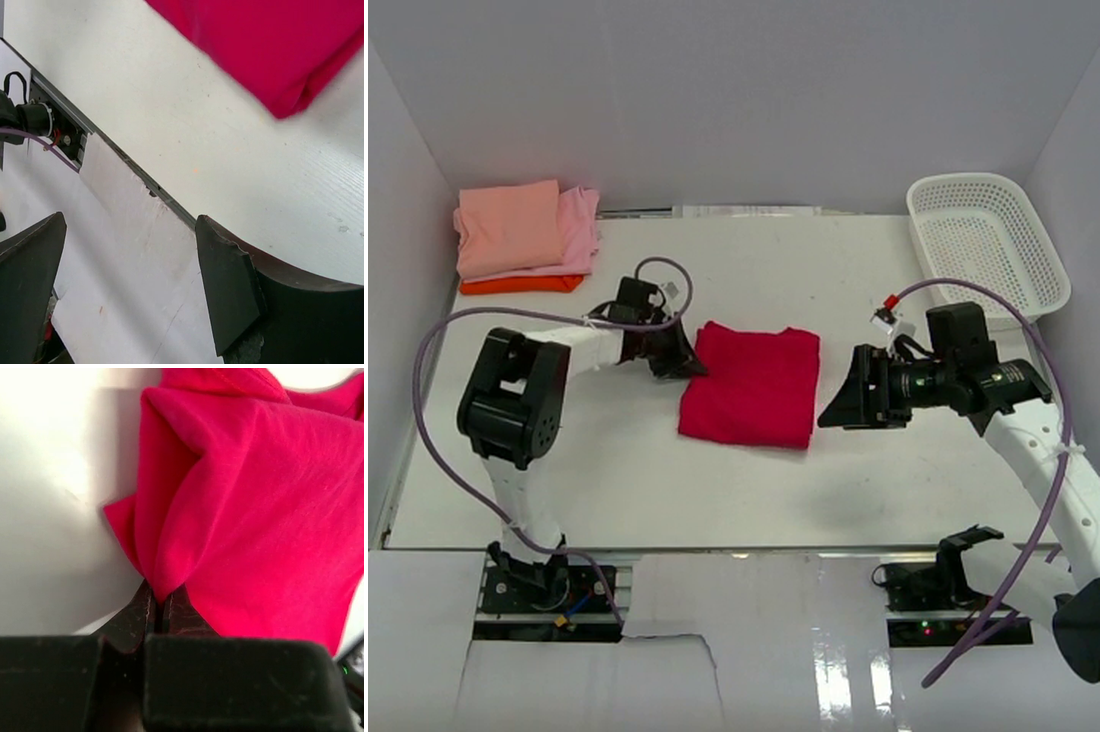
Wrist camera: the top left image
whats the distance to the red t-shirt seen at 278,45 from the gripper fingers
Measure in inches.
7.2
